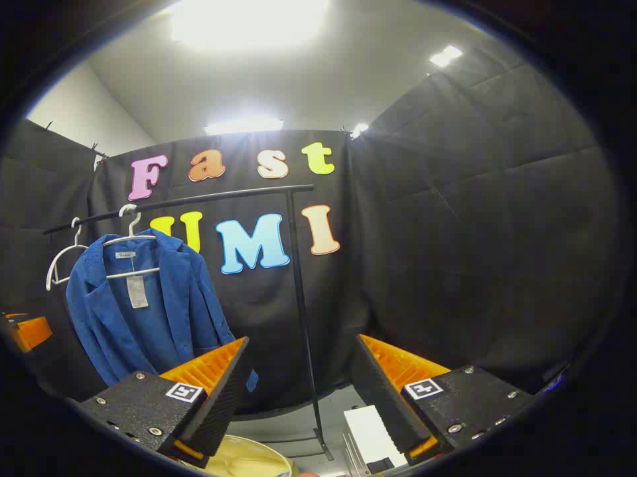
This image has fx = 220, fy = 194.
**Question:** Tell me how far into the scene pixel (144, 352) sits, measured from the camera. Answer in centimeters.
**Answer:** It's 34.1 centimeters away.

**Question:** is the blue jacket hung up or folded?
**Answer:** The blue jacket is hung up.

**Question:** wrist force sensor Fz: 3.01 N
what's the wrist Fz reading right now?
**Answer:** 3.01 N

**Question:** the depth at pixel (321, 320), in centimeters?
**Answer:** 110.5 centimeters from the camera.

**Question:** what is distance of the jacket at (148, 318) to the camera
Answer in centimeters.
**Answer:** Looks like 38.0 centimeters.

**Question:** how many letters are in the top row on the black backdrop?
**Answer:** There are four letters in the top row.

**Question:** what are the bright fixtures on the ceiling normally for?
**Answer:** lighting the room

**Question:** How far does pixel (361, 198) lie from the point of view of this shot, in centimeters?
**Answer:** I'd estimate 119.6 centimeters.

